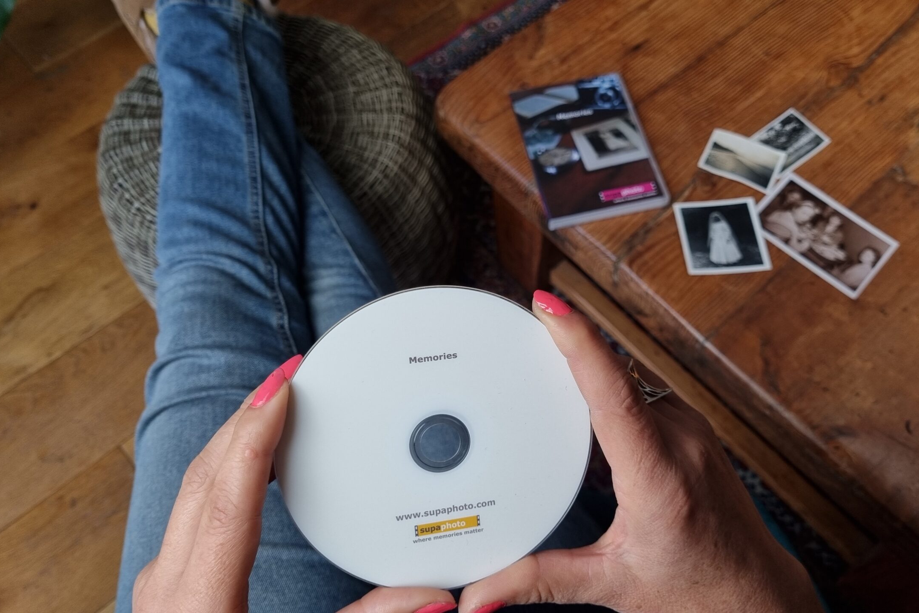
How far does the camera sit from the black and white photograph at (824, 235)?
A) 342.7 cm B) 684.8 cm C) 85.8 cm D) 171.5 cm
C) 85.8 cm
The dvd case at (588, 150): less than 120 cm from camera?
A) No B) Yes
B) Yes
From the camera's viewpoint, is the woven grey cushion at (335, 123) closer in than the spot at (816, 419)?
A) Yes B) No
B) No
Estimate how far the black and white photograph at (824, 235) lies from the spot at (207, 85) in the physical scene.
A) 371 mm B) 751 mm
B) 751 mm
